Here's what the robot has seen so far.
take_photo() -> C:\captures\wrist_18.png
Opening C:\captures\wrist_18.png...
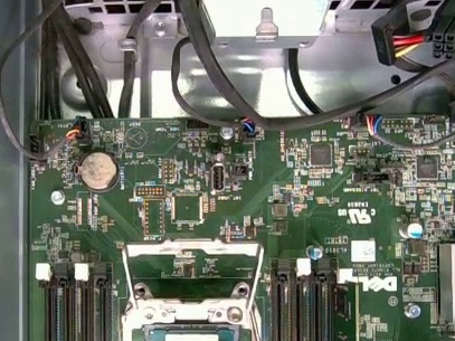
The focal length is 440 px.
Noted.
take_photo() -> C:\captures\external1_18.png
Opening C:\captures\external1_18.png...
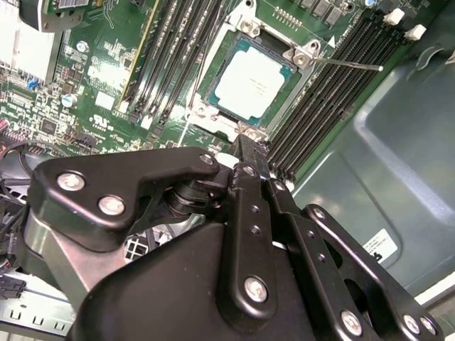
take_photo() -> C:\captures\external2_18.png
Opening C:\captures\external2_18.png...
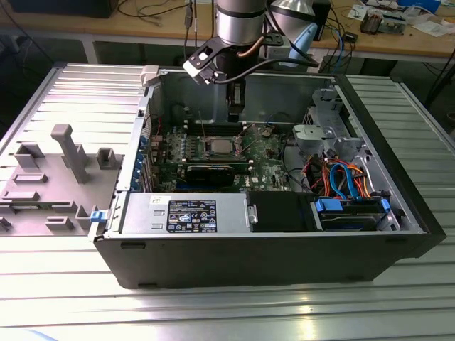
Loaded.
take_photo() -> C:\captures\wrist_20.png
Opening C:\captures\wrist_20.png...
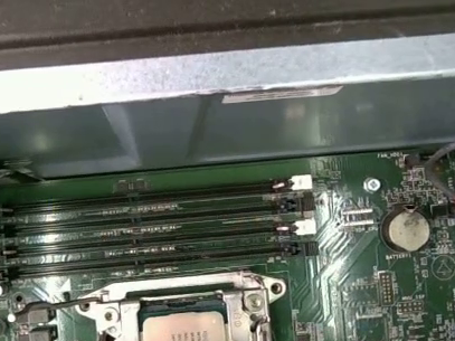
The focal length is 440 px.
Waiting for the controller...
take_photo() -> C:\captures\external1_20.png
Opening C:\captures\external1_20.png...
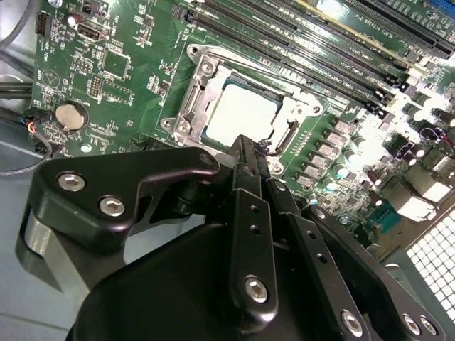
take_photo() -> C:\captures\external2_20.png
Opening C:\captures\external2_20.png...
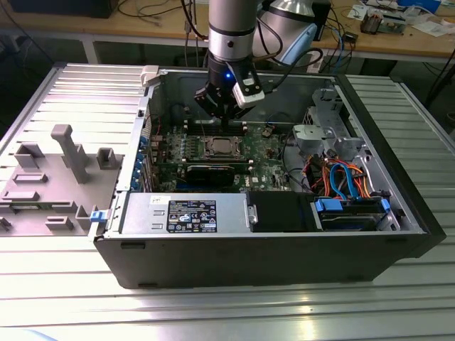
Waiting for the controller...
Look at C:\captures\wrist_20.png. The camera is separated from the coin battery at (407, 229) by 213 millimetres.
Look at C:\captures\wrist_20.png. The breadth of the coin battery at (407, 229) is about 23 millimetres.
